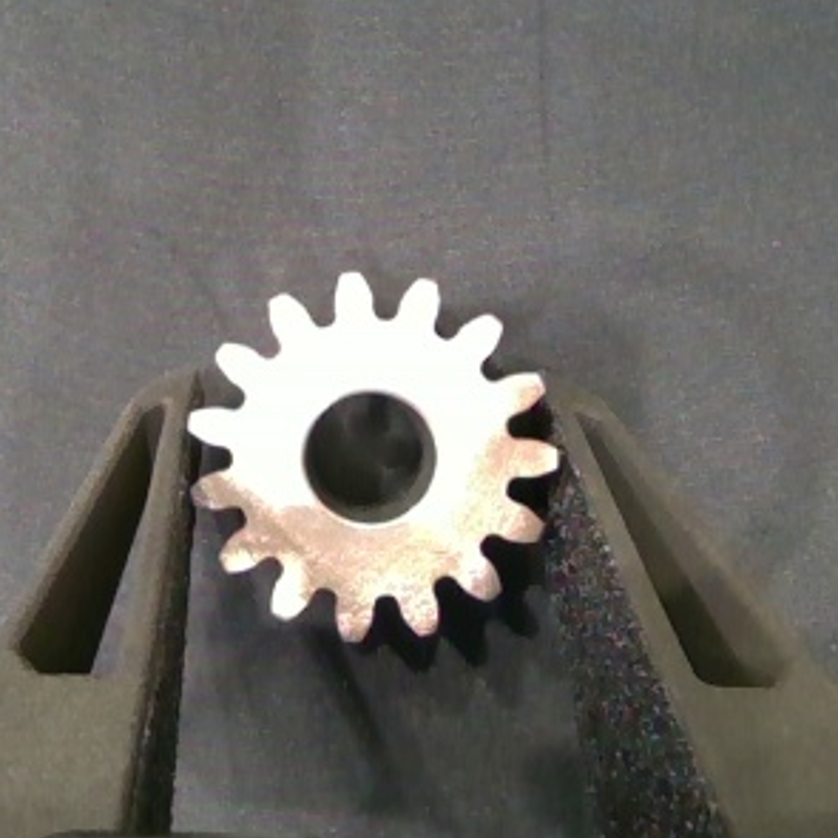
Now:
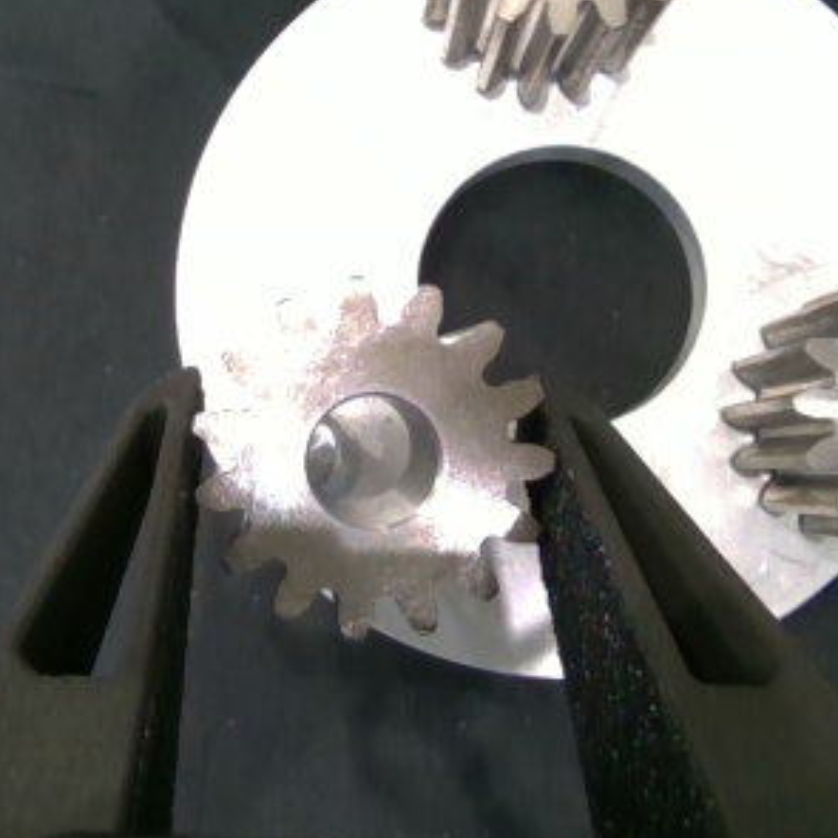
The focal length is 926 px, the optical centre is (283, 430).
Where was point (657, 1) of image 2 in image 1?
out of view
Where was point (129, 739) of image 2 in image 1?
on the gripper
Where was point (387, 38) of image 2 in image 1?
out of view
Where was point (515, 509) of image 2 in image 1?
on the gripper
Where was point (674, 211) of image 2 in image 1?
out of view
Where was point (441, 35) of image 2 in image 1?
out of view
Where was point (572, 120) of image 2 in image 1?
out of view
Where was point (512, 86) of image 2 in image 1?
out of view
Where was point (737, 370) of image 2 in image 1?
out of view
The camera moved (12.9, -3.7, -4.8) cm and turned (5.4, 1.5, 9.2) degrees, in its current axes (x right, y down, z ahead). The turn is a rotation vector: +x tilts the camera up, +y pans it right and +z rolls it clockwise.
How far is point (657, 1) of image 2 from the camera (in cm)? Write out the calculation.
In image 1: out of view, so can't triangulate
Estimated depth ~ 13.7 cm
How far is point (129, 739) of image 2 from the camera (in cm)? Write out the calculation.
In image 1: it moves with the camera, so can't triangulate
Estimated depth ~ 7.0 cm
